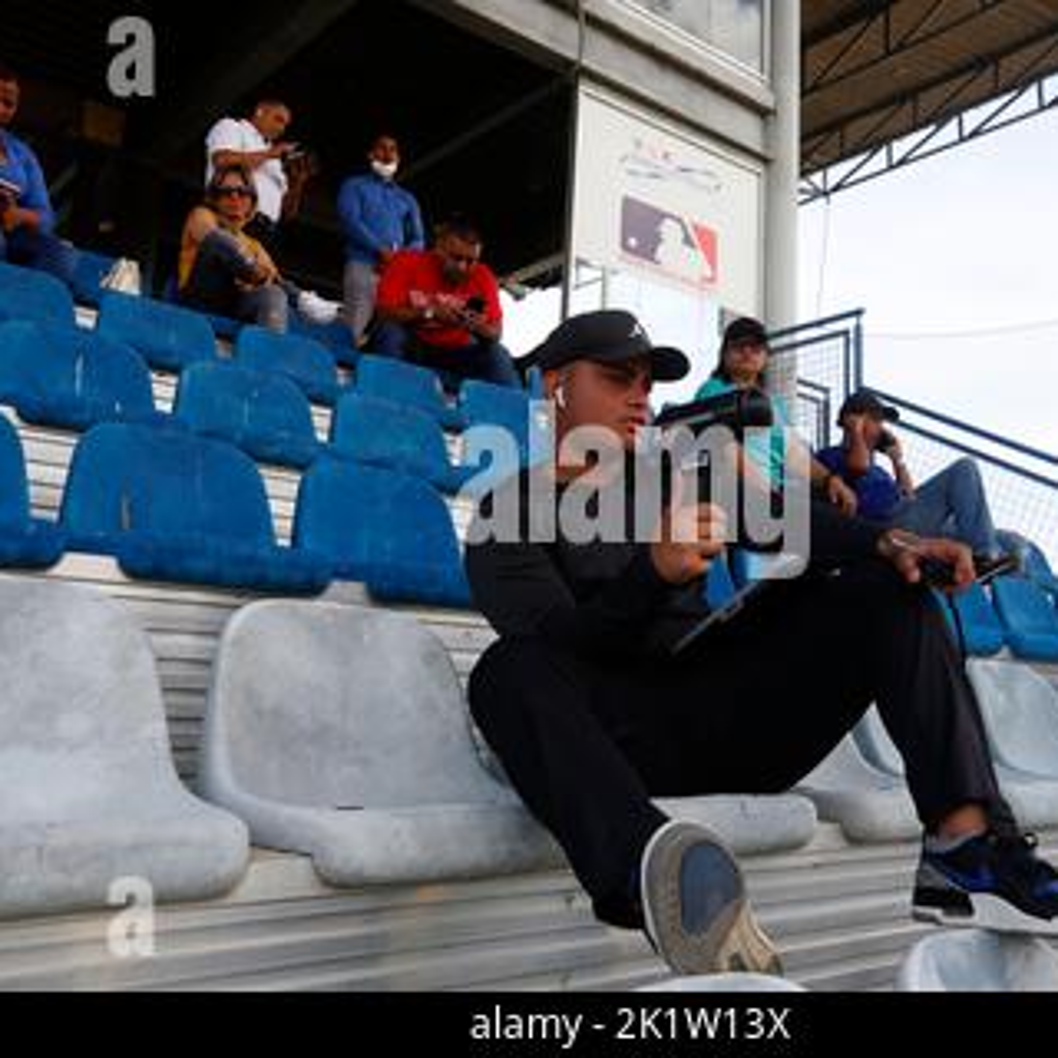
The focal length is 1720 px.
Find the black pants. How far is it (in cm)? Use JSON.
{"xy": [735, 722], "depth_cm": 246.4}
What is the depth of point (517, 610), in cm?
241.4
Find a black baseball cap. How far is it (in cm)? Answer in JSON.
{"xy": [610, 345], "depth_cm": 260.9}
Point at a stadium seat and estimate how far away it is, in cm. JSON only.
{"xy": [180, 514], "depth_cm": 299.6}
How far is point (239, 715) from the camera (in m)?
2.323
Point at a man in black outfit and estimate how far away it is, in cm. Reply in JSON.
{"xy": [725, 689], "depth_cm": 246.8}
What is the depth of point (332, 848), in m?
2.056
